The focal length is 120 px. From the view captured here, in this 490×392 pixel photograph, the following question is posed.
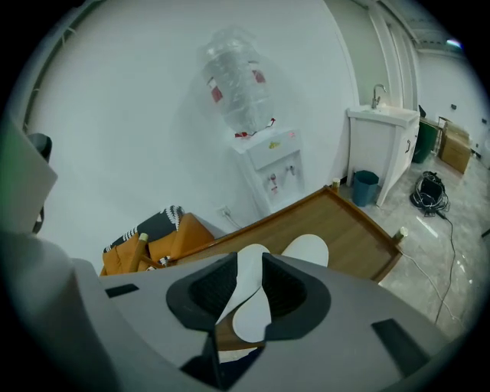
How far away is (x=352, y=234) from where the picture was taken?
0.222 meters

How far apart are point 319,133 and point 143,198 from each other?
1.482 metres

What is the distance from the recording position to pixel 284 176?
22.73 inches

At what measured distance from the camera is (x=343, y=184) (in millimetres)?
1117

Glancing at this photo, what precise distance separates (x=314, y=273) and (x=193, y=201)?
0.914 m

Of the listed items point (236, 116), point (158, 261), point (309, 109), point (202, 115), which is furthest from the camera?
point (158, 261)

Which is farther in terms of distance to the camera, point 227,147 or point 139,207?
point 139,207

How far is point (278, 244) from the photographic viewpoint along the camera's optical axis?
0.953ft

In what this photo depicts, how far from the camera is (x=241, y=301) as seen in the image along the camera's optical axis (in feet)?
0.695

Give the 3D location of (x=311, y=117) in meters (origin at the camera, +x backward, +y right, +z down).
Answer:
(-0.681, 0.467, -0.581)

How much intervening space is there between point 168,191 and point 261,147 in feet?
2.391

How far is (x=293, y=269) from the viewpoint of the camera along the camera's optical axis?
0.231ft

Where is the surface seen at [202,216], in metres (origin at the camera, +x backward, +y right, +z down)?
(-0.952, -0.383, 0.172)

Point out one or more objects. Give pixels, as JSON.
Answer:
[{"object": "white slipper", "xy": [251, 315]}]

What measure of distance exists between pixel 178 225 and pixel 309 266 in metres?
0.938

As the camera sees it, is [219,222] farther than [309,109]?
Yes

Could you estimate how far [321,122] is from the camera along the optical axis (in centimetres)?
71.1

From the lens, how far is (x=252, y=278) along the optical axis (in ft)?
0.769
